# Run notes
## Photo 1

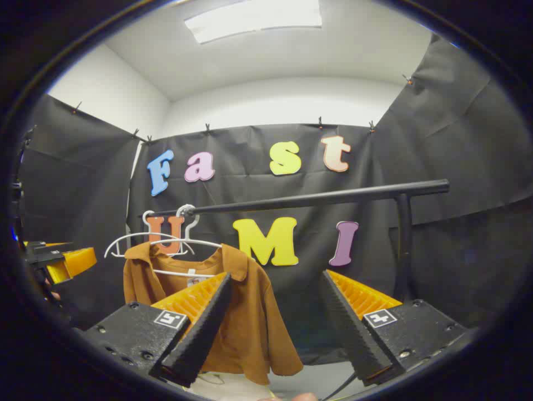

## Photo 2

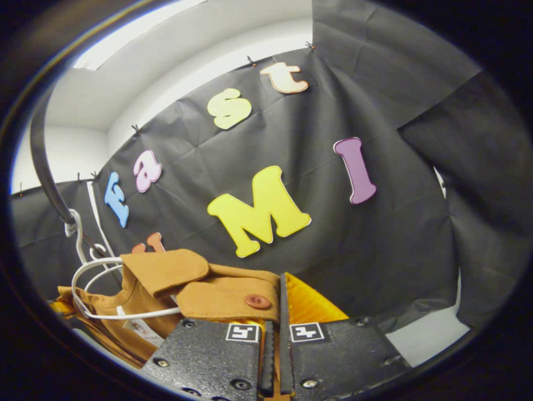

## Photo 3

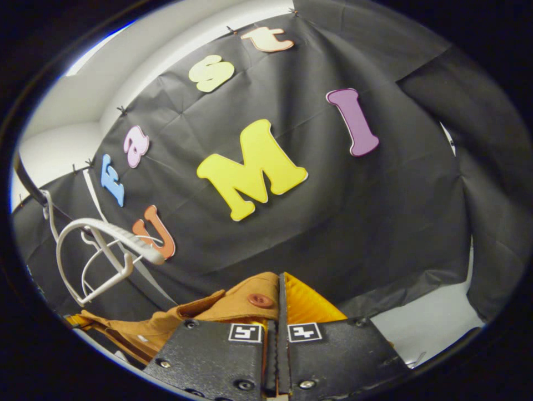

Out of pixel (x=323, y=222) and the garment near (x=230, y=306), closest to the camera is the garment near (x=230, y=306).
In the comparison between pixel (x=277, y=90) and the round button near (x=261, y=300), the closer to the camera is the round button near (x=261, y=300).
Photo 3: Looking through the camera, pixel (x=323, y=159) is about 23 inches away.
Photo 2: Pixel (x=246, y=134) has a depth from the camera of 29 inches.
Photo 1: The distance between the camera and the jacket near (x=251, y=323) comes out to 13 inches.
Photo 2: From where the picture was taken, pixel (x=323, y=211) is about 26 inches away.
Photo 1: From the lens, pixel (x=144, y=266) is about 13 inches away.
